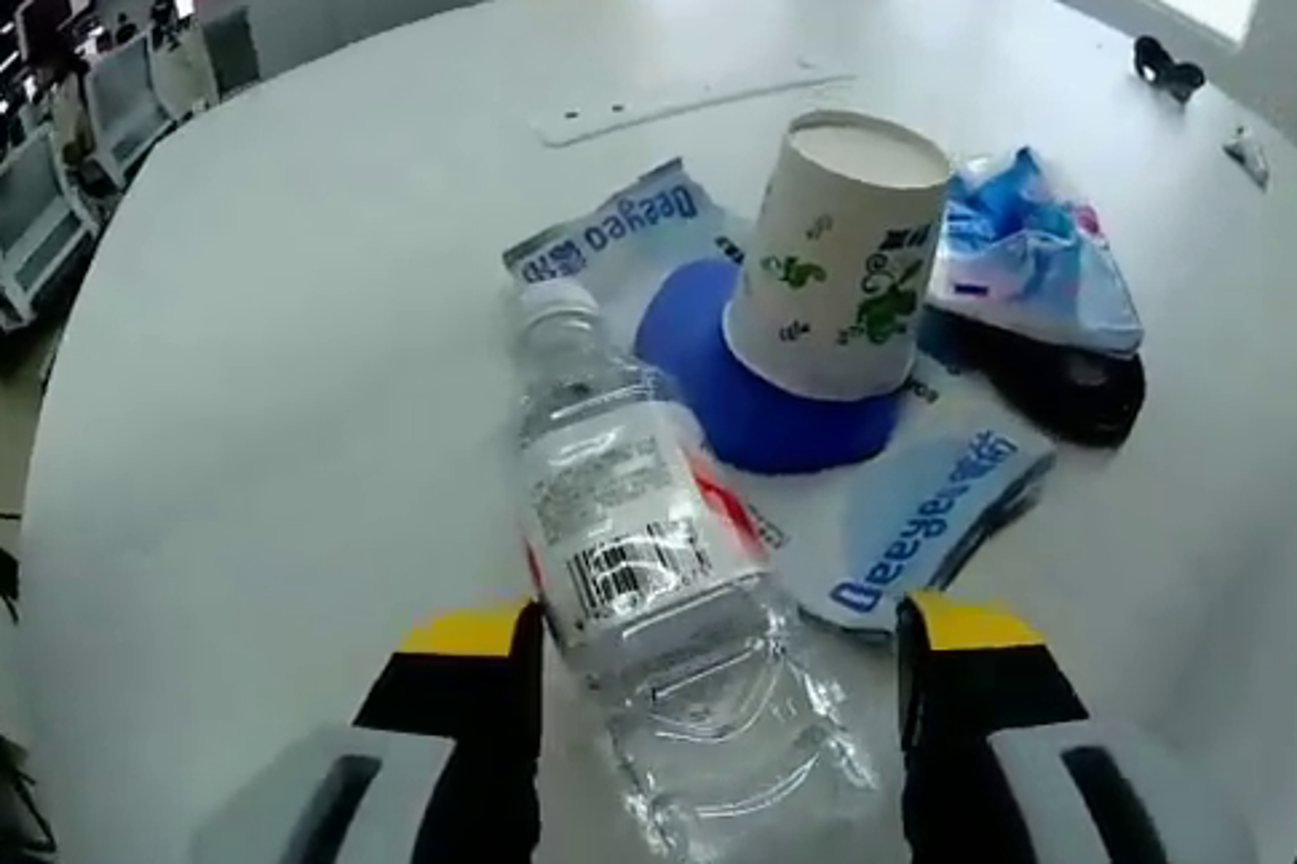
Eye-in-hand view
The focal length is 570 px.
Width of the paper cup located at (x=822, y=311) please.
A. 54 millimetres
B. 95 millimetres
A
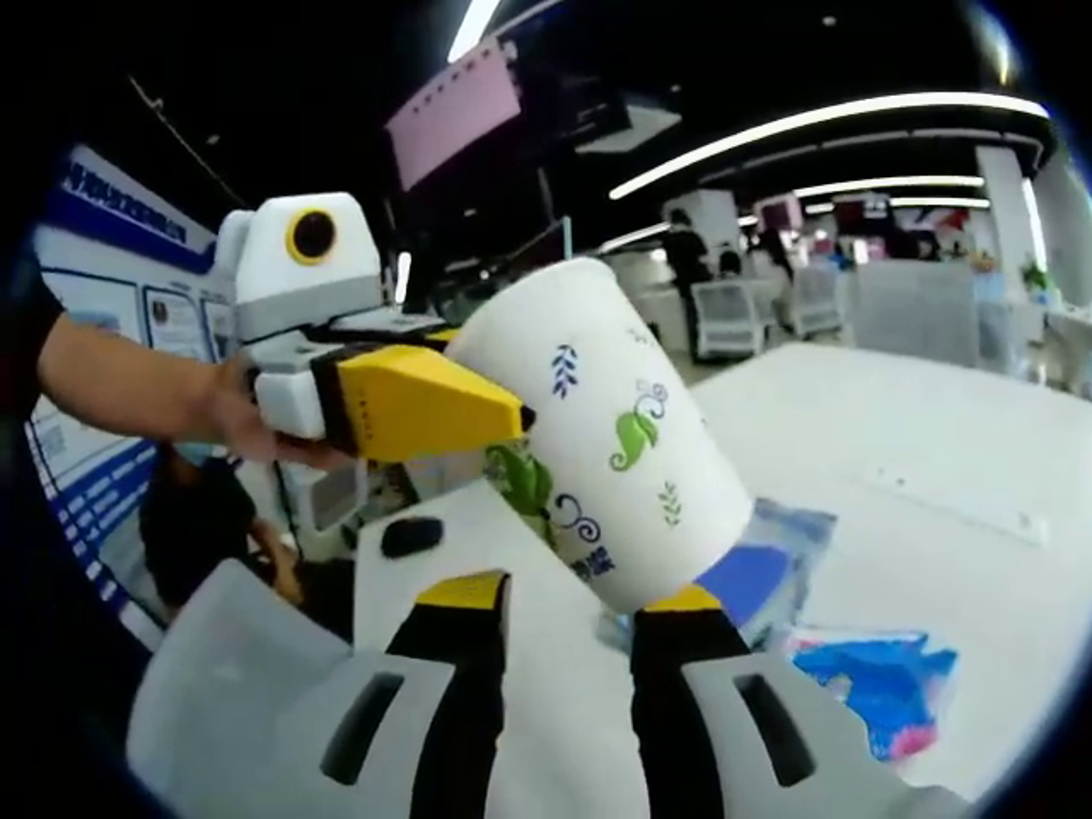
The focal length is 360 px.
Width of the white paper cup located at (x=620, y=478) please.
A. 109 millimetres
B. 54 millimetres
B
